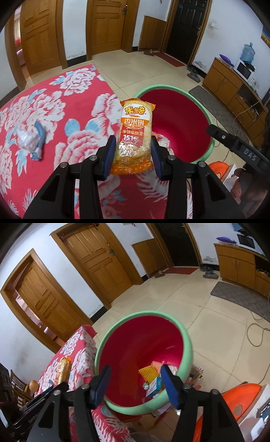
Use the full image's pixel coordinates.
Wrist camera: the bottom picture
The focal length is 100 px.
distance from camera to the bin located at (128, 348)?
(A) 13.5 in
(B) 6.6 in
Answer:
(A) 13.5 in
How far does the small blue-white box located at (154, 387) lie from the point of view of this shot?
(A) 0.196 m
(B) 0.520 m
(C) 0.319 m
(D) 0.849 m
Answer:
(C) 0.319 m
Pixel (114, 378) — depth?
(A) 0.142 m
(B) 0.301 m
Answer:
(B) 0.301 m
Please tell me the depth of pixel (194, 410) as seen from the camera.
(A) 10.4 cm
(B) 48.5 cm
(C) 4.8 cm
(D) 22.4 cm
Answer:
(C) 4.8 cm
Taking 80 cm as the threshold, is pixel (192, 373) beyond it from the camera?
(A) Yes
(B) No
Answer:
(B) No
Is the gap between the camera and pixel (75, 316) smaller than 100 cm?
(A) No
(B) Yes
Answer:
(A) No
